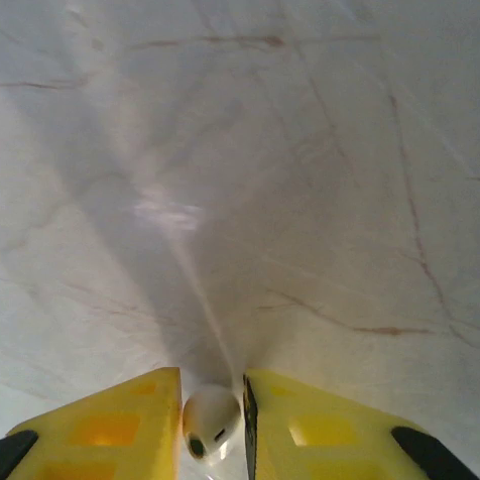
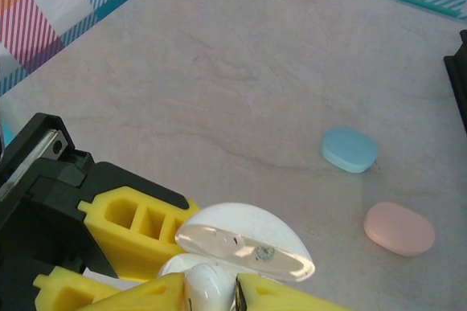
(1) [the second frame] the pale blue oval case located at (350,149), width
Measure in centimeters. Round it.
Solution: about 6 cm
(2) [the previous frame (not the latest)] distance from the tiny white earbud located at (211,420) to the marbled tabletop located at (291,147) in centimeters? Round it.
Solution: about 6 cm
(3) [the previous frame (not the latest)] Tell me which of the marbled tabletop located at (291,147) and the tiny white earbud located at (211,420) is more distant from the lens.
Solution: the tiny white earbud
